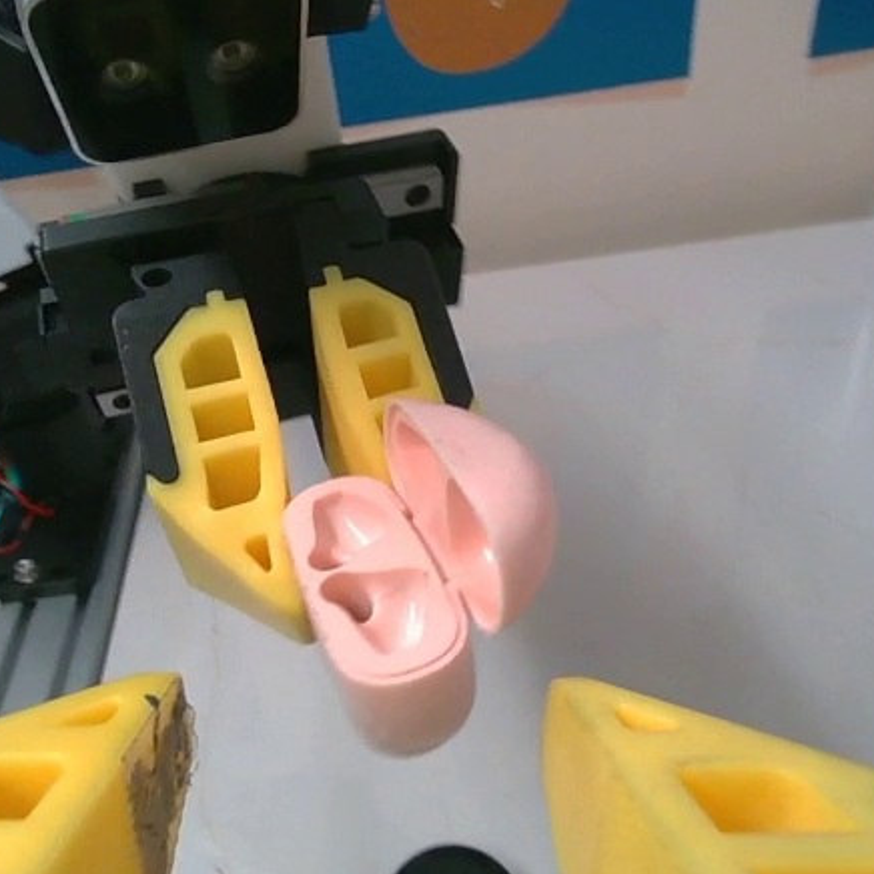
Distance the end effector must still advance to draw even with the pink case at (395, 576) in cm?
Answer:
2.7 centimeters
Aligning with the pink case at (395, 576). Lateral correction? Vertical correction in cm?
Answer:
0.5 centimeters right, then 0.0 centimeters up
